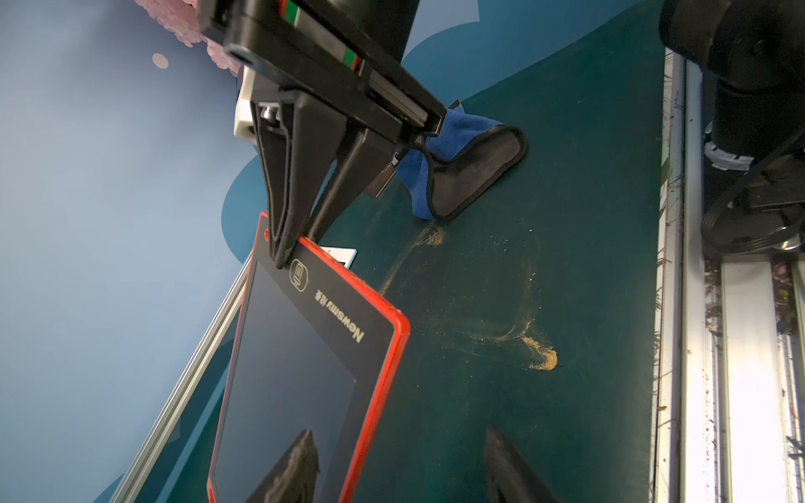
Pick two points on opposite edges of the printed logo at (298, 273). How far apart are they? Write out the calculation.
True span: about 1.5 cm
Opposite edges: (297, 259), (300, 292)
Apparent span = sqrt((300 - 297)^2 + (292 - 259)^2) = 33 px
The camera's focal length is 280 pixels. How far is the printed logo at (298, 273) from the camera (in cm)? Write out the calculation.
Distance from the camera = focal length * true span / apparent span = 280 * 1.5 / 33 = 12.7 cm
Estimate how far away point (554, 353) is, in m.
0.238
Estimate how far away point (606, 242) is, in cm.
25.3
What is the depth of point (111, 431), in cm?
49.6
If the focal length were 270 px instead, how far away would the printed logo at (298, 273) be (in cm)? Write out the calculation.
Distance from the camera = focal length * true span / apparent span = 270 * 1.5 / 33 = 12.3 cm
